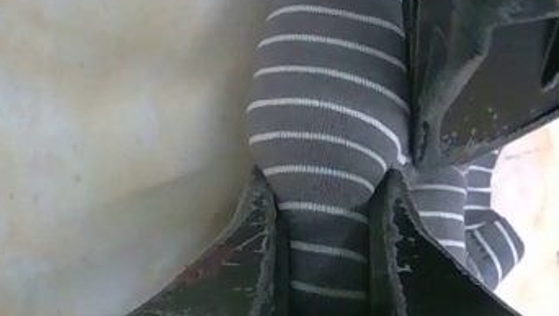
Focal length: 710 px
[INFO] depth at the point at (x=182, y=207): 15.3 centimeters
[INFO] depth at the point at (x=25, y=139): 13.0 centimeters
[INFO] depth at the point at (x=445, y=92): 10.6 centimeters
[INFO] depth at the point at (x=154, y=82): 14.4 centimeters
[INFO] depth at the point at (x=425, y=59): 11.2 centimeters
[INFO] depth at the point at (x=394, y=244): 10.1 centimeters
